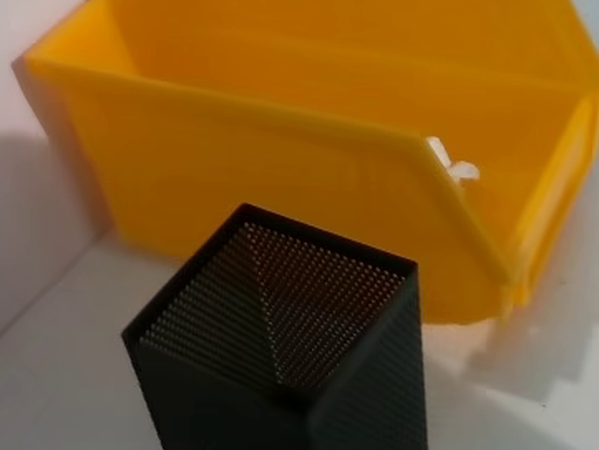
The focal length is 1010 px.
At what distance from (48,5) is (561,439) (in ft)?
0.949

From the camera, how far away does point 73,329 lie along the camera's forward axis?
0.484 meters

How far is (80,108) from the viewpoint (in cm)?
45.1

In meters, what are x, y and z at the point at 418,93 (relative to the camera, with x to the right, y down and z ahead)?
(0.060, -0.066, 0.512)

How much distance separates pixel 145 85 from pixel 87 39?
0.216ft

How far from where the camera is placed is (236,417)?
0.316 meters

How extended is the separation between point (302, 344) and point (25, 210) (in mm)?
165

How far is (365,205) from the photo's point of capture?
0.407m

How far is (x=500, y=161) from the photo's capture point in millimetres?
499

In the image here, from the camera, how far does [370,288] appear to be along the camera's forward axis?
35.2cm

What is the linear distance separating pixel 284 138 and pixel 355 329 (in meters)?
0.083

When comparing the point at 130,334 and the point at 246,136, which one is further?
the point at 246,136

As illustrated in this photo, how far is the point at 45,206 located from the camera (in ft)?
1.610

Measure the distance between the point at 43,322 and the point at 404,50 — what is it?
0.222 metres

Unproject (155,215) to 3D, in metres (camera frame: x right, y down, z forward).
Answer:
(-0.069, -0.005, 0.483)

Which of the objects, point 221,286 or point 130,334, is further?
point 221,286

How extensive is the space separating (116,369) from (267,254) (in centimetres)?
12.8

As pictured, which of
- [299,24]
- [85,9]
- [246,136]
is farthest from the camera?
[299,24]

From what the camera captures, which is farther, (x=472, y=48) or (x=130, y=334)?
(x=472, y=48)

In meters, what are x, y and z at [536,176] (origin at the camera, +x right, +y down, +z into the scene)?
(0.112, -0.023, 0.487)

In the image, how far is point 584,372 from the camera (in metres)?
0.431

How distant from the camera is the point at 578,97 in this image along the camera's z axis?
1.549 feet

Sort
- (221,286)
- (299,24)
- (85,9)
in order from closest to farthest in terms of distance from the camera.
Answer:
(221,286) → (85,9) → (299,24)
